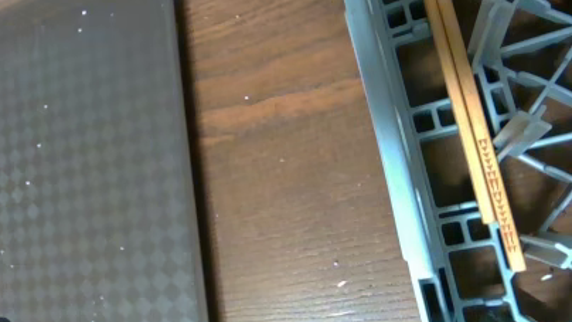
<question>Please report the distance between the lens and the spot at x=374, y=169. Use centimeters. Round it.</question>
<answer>Approx. 30 cm</answer>
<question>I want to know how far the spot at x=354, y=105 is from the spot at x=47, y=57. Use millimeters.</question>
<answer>Approx. 275 mm</answer>
